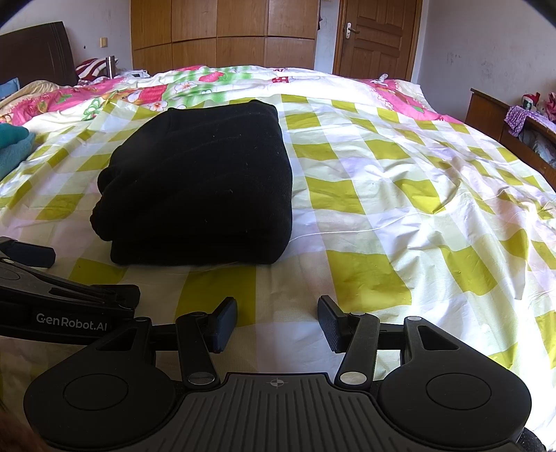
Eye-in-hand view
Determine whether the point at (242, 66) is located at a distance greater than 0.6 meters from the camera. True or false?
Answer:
true
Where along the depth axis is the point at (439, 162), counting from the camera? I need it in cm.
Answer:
Estimated at 35.7 centimeters.
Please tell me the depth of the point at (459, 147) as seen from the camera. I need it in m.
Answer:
0.458 meters or so.
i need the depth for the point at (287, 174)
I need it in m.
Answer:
It's about 0.206 meters away.
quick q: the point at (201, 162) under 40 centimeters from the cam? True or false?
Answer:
true
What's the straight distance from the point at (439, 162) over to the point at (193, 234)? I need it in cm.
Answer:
roughly 39.3 centimeters
